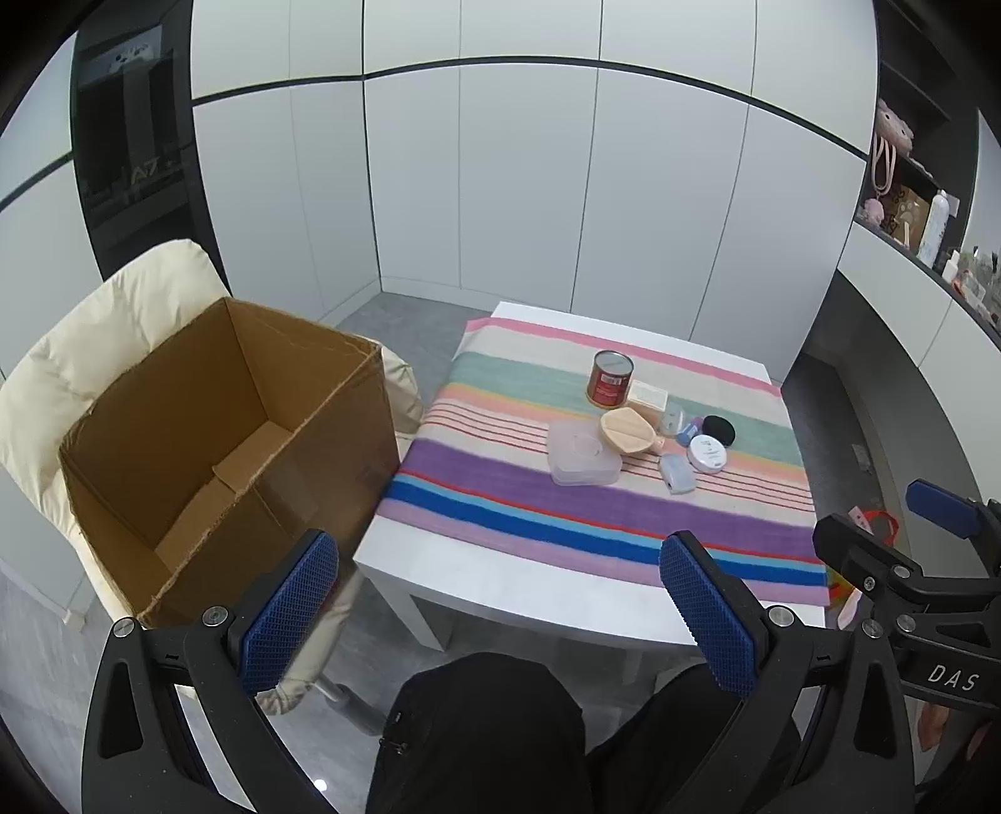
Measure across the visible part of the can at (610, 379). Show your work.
Physical span ~ 5.3 cm
Edges: (590, 375), (629, 384)
Span in the image = sqrt((629 - 590)**2 + (384 - 375)**2) = 40 px
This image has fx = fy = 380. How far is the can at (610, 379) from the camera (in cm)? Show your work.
Distance = focal length * physical span / span in the image = 380 * 5.3 / 40 = 50.4 cm
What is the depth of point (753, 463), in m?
0.455
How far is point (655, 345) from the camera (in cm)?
63.8
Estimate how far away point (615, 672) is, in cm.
66.8
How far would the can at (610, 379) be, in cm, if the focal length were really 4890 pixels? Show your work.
Distance = focal length * physical span / span in the image = 4890 * 5.3 / 40 = 647.9 cm
